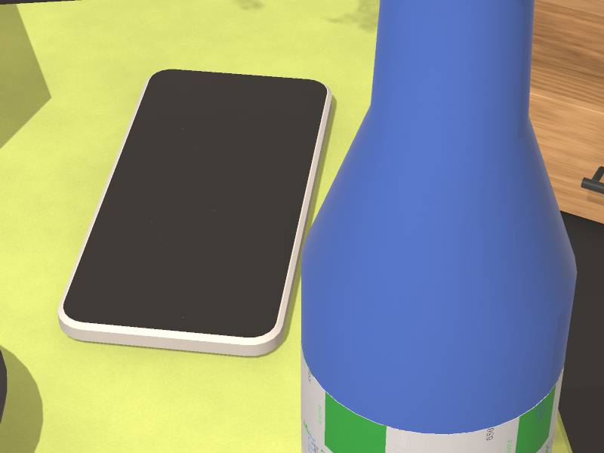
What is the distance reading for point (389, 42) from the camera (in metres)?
0.295

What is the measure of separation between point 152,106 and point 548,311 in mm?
319

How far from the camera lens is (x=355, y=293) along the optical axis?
31.9 cm

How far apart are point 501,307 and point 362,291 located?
0.093 feet

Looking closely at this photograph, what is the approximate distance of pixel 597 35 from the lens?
5.950ft

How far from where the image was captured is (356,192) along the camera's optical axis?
1.035ft

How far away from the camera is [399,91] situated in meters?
0.298

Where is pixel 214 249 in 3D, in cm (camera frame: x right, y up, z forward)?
(-3.1, -0.8, 54.5)

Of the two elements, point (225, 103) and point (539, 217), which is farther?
point (225, 103)

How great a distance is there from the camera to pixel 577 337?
1507mm

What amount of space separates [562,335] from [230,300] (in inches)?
8.16

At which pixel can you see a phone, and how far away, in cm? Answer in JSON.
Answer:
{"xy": [201, 215], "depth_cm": 56.0}

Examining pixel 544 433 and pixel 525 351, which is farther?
pixel 544 433

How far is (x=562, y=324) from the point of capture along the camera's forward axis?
0.330 meters

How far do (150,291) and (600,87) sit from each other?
1374 millimetres

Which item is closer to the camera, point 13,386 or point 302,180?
point 13,386

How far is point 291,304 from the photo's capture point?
1.754 feet

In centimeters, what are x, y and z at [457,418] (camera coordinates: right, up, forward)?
(3.3, -4.1, 32.7)
